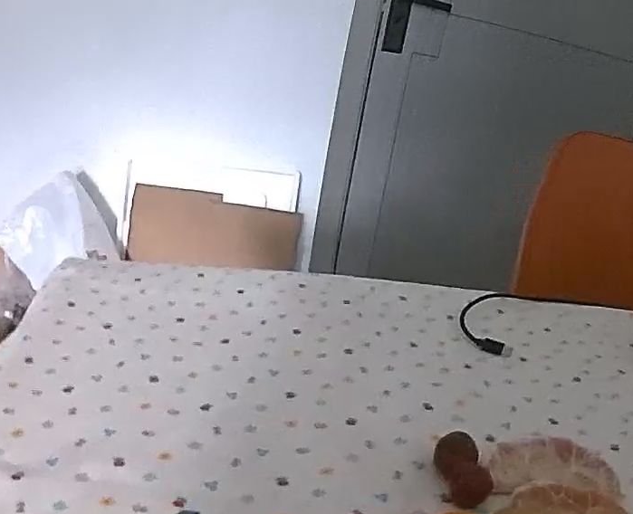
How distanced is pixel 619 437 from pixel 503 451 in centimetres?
11.2

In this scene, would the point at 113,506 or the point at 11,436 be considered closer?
the point at 113,506

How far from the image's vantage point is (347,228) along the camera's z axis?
72.54 inches

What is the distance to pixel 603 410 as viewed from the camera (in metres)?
0.449

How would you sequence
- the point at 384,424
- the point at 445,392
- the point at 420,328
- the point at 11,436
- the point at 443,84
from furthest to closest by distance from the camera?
the point at 443,84
the point at 420,328
the point at 445,392
the point at 384,424
the point at 11,436

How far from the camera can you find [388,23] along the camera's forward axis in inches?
65.05

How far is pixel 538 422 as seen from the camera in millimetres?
425

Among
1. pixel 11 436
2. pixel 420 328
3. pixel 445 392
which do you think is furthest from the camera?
pixel 420 328

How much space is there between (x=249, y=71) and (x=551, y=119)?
0.819 m

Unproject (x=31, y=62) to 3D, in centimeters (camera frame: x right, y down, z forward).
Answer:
(-77.8, -53.8, 165.6)

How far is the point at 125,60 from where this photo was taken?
167.5 cm

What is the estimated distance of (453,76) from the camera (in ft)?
5.599

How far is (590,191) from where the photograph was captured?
2.590 feet

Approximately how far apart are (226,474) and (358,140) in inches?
58.53

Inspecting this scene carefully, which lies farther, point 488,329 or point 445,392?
point 488,329

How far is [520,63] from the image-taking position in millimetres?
1699

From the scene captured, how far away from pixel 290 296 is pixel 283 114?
4.116ft

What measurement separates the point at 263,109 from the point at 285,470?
1.486 meters

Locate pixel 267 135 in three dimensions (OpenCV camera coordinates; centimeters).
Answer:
(-13.3, -32.2, 176.3)

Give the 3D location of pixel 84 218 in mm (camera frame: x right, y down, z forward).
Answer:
(-571, -106, 1590)

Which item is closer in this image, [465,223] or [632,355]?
[632,355]

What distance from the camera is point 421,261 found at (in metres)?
1.882

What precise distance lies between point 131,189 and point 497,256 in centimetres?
103.3
